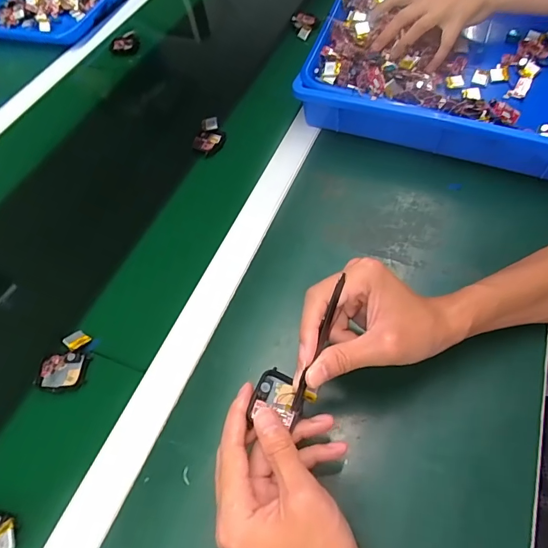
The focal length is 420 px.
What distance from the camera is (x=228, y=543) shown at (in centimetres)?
26.0

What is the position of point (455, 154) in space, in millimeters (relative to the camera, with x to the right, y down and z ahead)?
(221, -146, 492)

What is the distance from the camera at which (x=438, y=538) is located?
0.32 metres

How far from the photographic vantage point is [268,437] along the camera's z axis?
0.29m

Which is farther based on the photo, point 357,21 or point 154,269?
point 357,21

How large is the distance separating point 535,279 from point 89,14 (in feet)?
2.76

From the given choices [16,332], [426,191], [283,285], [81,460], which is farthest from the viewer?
[16,332]

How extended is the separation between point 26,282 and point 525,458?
3.433 ft

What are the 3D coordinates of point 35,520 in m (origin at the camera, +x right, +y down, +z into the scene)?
(-0.189, 0.194, 0.352)

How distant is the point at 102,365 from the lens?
1.370 ft

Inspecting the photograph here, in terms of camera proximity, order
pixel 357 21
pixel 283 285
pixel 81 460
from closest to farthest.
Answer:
pixel 81 460, pixel 283 285, pixel 357 21

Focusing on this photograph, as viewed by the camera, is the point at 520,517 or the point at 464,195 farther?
the point at 464,195

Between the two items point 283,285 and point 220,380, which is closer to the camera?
point 220,380

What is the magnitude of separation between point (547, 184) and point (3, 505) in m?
0.62

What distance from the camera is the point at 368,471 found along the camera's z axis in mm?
345

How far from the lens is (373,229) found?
18.17 inches

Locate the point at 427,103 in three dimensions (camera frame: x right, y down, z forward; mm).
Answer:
(183, -203, 478)

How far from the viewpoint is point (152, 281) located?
47.1 centimetres

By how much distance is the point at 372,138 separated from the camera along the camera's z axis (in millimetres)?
527

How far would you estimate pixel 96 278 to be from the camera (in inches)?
42.05

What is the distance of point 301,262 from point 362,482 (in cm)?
21.3

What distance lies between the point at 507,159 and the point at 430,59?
16.0 cm

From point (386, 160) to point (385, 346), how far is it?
0.31 metres
